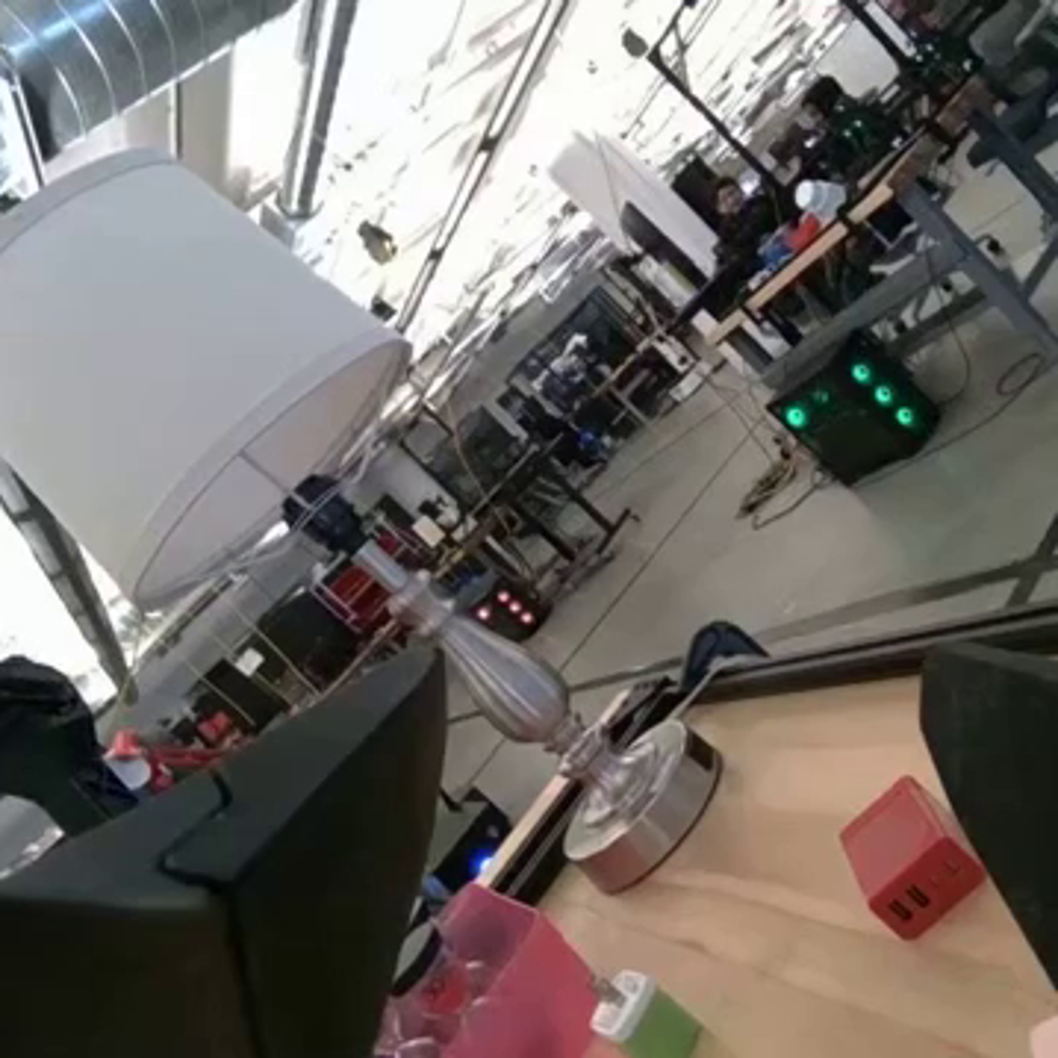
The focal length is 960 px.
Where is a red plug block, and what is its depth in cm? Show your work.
Location: (915, 864)
Endpoints: (867, 810), (948, 907)
Size in pixels = sqrt((948 - 867)^2 + (907 - 810)^2) = 126 px
True size: about 5.3 cm
Depth = focal length * true size / size in pixels = 960 * 5.3 / 126 = 40.4 cm
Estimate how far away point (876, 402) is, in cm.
338.9
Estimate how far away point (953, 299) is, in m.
3.981
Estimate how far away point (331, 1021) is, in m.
0.072
